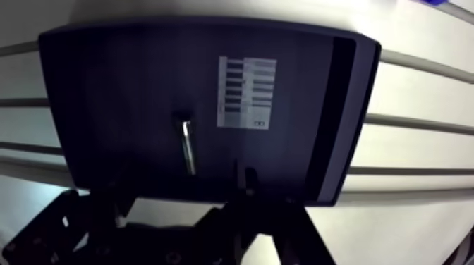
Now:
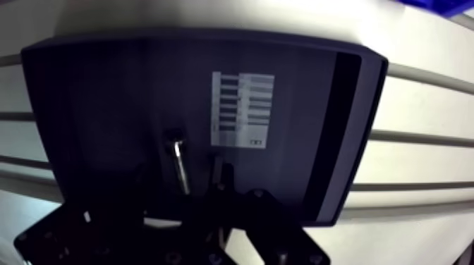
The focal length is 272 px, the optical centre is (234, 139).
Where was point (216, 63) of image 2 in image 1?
[222, 48]
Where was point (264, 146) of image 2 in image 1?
[267, 128]
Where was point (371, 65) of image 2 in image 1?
[365, 49]
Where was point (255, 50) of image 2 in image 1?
[259, 36]
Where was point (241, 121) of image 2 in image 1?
[246, 103]
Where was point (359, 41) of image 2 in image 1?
[354, 29]
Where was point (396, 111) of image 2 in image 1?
[391, 96]
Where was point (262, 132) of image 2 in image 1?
[265, 113]
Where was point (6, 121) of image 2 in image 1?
[17, 107]
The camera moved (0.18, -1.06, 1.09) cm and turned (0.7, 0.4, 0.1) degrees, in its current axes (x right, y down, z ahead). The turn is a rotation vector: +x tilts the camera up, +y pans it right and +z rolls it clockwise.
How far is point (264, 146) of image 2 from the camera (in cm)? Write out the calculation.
Match in image 1: (267, 128)
Lens distortion: small
With the camera's turn undone = (267, 128) rotated by (-0.7, -0.4, -0.1) degrees = (265, 131)
Disparity in y = 131 - 146 = -15 px
Pixels from centre = 131 - 139 = -8 px
Depth = (focal length * move down - pixels from centre * move ahead) / disparity = (272 * (-1.06) - (-8) * 1.09) / (-15) = (-288.32 - (-8.72)) / (-15) = -279.6 / (-15) = 18.6 cm
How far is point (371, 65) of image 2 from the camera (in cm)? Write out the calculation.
Match in image 1: (365, 49)
Lens distortion: too large to triangulate
Estimated depth: about 12.4 cm
